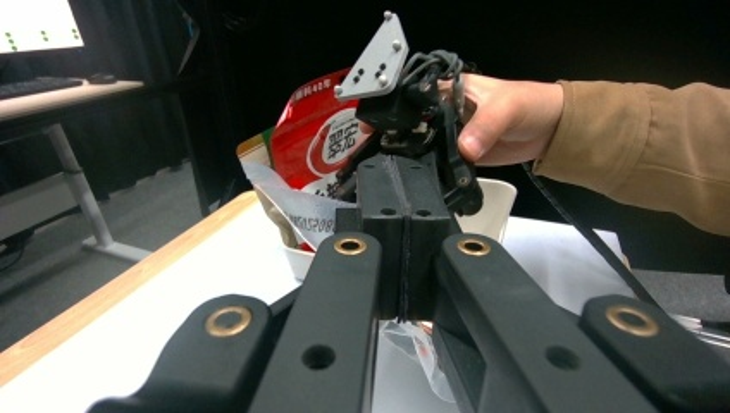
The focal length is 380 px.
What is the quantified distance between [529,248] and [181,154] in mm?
2640

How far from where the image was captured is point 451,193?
232 mm

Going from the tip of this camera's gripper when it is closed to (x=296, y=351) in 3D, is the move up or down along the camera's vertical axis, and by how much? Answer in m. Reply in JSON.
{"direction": "down", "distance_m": 0.025}

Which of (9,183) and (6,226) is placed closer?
(6,226)

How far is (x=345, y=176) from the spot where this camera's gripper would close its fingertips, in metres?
0.20

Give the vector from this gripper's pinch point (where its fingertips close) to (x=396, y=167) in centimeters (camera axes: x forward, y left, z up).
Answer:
(1.7, -0.6, 0.8)

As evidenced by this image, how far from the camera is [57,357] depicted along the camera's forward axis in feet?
1.13

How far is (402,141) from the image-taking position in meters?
0.27

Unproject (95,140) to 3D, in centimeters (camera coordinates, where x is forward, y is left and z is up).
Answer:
(208.7, 151.7, 37.6)

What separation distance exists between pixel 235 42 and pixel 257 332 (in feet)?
4.78

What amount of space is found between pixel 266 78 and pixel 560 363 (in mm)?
1403

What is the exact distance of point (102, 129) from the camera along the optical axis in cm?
210.8

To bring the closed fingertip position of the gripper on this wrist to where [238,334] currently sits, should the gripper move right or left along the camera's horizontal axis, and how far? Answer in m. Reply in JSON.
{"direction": "left", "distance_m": 0.024}

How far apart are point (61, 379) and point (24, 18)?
5.187 ft

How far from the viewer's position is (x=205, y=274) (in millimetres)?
445

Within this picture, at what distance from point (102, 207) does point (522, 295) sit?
2.56 m

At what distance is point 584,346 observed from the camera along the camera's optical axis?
0.05 meters

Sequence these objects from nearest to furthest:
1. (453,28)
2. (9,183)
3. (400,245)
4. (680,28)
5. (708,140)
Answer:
(400,245) < (708,140) < (680,28) < (453,28) < (9,183)

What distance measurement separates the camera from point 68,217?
2.03 m

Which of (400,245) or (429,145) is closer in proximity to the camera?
(400,245)

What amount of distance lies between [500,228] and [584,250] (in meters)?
0.13

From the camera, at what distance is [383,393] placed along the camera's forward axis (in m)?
0.28

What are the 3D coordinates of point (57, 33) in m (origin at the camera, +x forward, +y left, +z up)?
(1.390, 1.152, 0.651)

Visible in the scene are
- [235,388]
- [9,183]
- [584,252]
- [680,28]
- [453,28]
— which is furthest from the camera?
[9,183]

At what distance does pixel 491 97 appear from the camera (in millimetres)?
254

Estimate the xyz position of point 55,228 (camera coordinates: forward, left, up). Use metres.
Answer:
(1.937, 1.616, -0.110)
